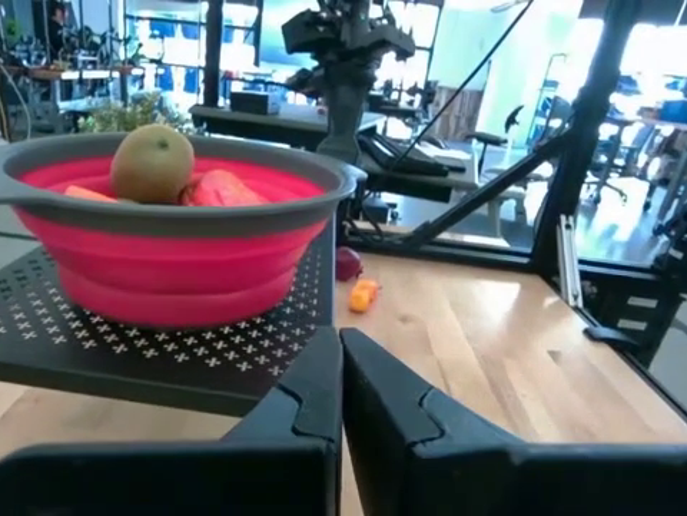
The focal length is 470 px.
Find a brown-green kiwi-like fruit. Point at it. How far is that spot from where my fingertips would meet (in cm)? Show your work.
Where the fingertips would meet: pixel (335, 344), depth ≈ 11.0 cm
Brown-green kiwi-like fruit: pixel (153, 156), depth ≈ 28.2 cm
Forward = object depth - fingertip depth = 28.2 - 11.0 = 17.2 cm
Right of the fingertips ≈ -9.5 cm
Down from the fingertips ≈ -8.4 cm
Total distance = √(forward² + right² + down²) = √(17.2² + (-9.5)² + (-8.4)²) = 21.4 cm
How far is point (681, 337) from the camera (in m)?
2.759
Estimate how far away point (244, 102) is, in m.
1.318
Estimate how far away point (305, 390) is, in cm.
7.3
